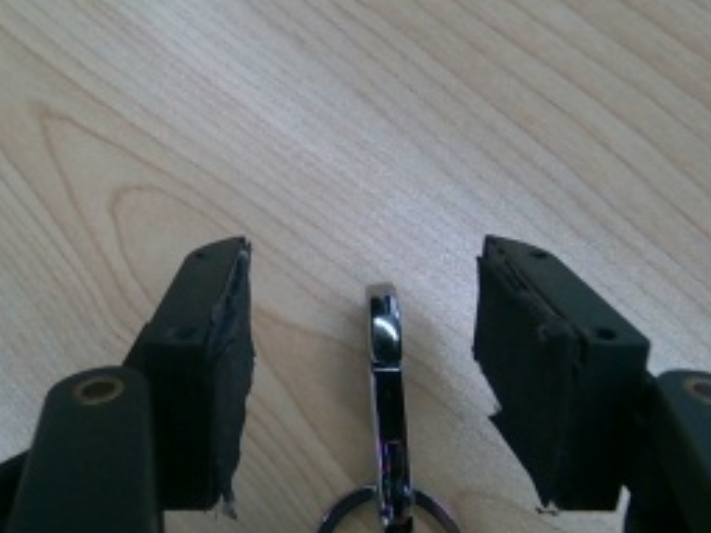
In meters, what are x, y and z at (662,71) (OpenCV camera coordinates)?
(0.074, -0.047, 0.150)

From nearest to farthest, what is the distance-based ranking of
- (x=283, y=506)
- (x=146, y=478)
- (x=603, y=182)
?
(x=146, y=478)
(x=283, y=506)
(x=603, y=182)

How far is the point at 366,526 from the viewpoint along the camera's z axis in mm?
122

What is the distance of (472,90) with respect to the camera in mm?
146

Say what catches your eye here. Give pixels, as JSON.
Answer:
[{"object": "key ring", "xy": [388, 431]}]

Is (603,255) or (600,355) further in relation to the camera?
(603,255)

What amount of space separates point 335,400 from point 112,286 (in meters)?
0.055

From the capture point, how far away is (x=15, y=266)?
13.0 centimetres

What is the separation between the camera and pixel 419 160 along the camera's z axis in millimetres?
141

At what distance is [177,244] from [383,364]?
0.182ft

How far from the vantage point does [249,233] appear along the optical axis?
13.5 cm

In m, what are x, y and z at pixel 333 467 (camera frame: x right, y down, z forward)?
(-0.005, 0.041, 0.124)

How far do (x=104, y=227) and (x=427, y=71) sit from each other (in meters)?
0.085

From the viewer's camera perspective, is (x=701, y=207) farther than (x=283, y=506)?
Yes

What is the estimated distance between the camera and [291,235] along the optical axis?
13.5 centimetres

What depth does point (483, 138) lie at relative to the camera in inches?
5.63

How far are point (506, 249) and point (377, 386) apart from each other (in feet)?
0.109

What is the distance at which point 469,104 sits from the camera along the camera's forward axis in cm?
14.5
